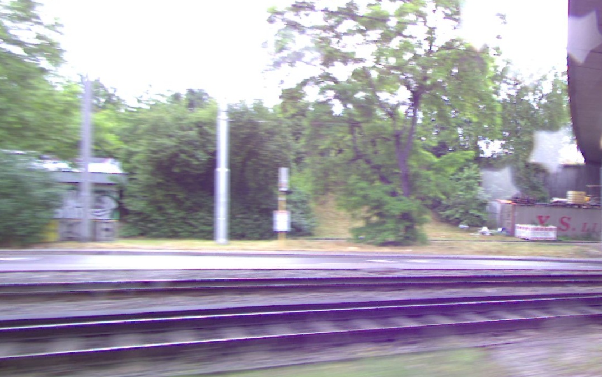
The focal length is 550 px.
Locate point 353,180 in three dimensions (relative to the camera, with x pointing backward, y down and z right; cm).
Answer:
(-2934, -42, 284)

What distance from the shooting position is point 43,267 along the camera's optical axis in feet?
43.2

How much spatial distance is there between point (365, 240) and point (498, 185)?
27180 millimetres

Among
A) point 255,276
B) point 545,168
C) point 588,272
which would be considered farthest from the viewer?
point 545,168

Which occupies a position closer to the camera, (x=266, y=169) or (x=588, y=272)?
(x=588, y=272)

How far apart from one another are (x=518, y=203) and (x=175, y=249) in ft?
102

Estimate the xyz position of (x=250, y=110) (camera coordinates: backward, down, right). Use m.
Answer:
(-34.80, -4.51, -2.94)

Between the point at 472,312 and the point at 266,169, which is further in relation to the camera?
the point at 266,169

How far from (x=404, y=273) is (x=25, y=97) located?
72.8ft

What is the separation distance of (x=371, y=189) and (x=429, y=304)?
19966 mm

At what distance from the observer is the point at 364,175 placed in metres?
31.2

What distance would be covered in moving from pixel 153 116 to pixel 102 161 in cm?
586

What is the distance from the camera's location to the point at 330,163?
97.9 feet

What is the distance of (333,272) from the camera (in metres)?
13.1

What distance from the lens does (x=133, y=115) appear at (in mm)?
41512

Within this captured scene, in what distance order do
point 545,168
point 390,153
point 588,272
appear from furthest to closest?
point 545,168, point 390,153, point 588,272

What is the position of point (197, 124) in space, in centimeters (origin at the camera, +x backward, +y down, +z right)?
(-3755, -388, -645)

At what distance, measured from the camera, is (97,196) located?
39.1 meters

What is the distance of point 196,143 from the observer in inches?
1427

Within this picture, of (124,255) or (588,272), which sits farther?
(124,255)

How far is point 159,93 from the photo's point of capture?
43674mm

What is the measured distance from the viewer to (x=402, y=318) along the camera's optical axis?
824 cm

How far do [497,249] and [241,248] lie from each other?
12.4 meters
